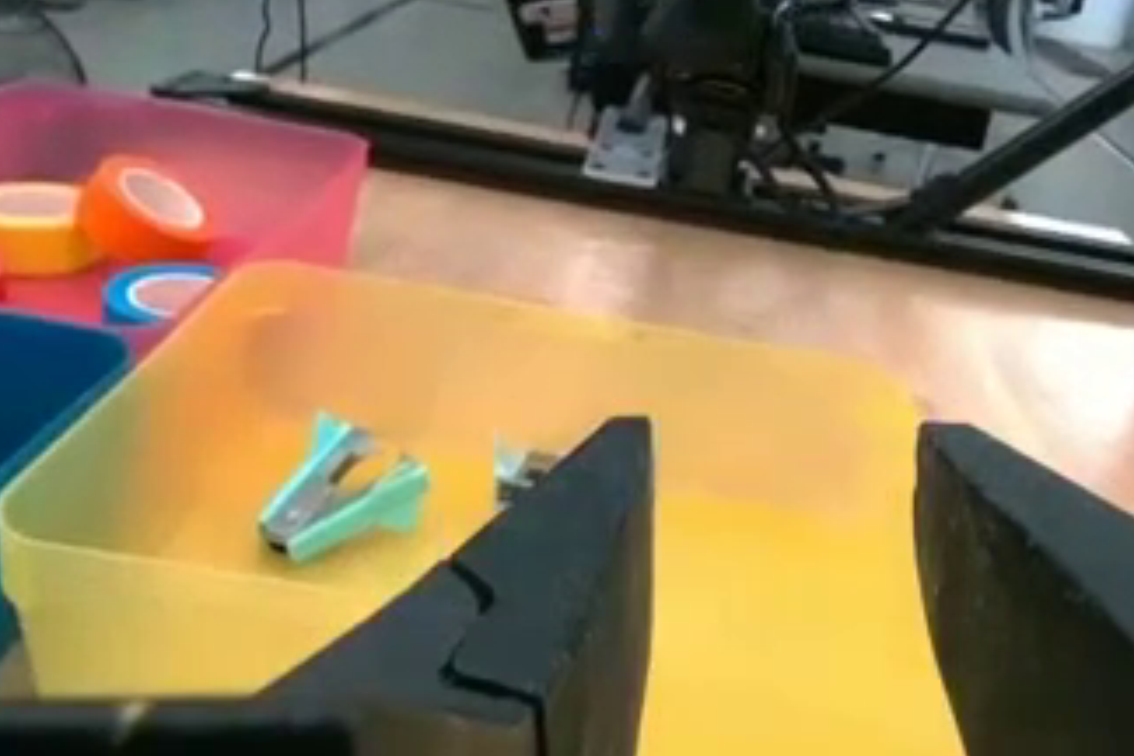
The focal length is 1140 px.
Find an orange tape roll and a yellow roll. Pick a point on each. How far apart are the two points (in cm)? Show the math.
Orange tape roll: at (145, 222), depth ≈ 52.4 cm
Yellow roll: at (19, 215), depth ≈ 52.3 cm
Offset in the image plane ≈ 5.9 cm
Depth offset = 52.4 − 52.3 = 0.1 cm
Straight-line distance = √(offset in the image plane² + depth offset²) = √(5.9² + 0.1²) = 5.9 cm
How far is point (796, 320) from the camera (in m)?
0.639
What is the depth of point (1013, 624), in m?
0.082
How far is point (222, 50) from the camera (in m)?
3.804
